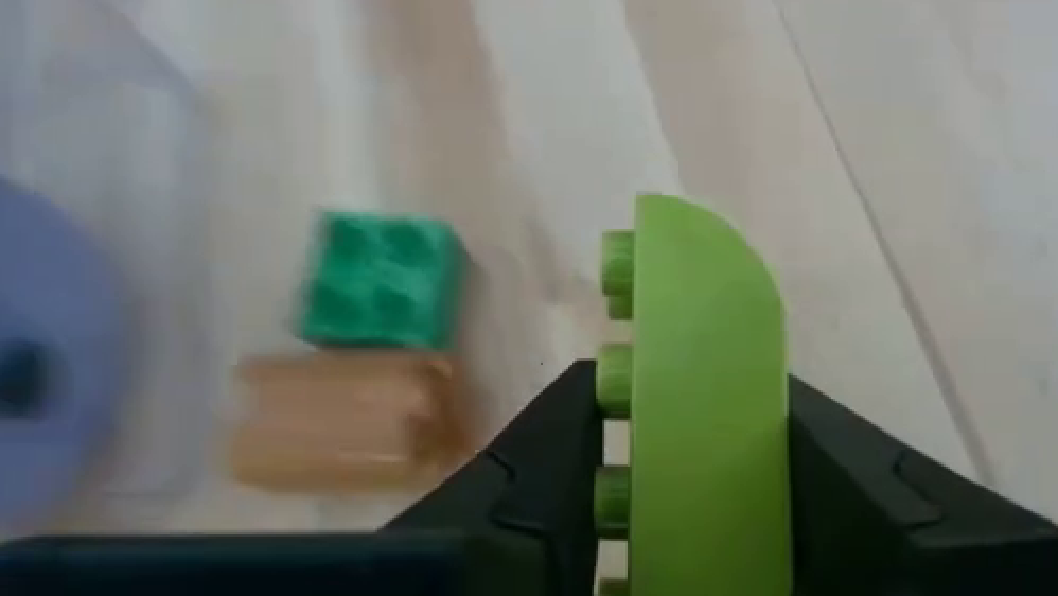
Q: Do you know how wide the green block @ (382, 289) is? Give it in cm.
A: 3.4
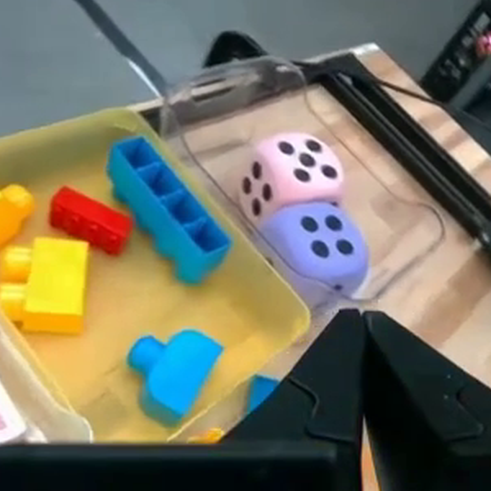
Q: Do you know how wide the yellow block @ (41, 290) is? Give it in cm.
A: 5.9
